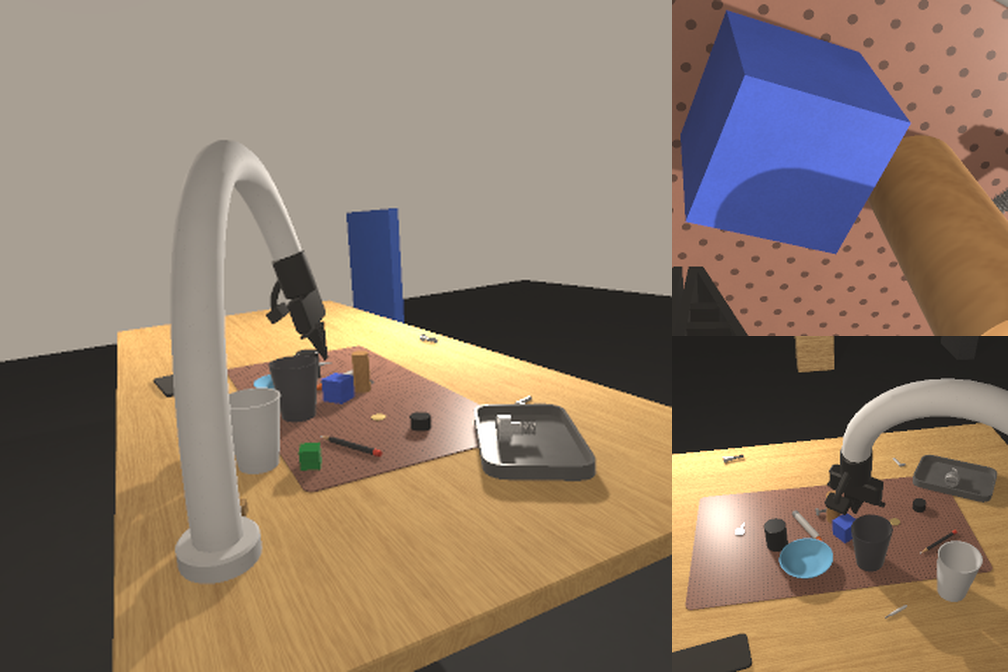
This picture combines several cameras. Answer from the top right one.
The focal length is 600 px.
* **less depth (the cylinder located at (977, 279) vs the spot at pixel (902, 321)):** the cylinder located at (977, 279)
* **measured depth of the cube located at (786, 137):** 15cm
* **nearest pick (the spot at pixel (756, 207), the spot at pixel (877, 41)):** the spot at pixel (756, 207)
* **range to the spot at pixel (784, 287):** 24cm
